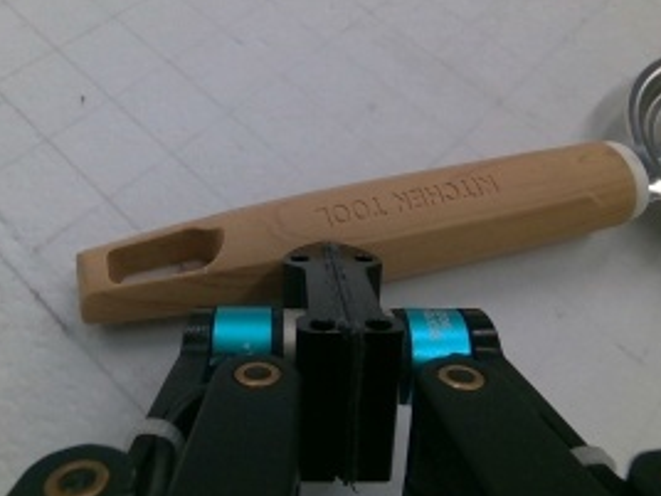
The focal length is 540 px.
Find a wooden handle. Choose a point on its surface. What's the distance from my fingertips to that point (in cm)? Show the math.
Where the fingertips would meet: at (322, 299), depth ≈ 11.4 cm
Wooden handle: at (440, 218), depth ≈ 11.7 cm
Ahead = object depth - fingertip depth = 11.7 - 11.4 = 0.3 cm
Right of the fingertips ≈ 2.6 cm
Down from the fingertips ≈ -1.7 cm
Straight-line distance = sqrt(ahead^2 + right^2 + down^2) = sqrt(0.3^2 + 2.6^2 + (-1.7)^2) = 3.1 cm
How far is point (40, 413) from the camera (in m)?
0.105
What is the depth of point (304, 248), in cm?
9.9
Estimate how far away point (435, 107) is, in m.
0.149
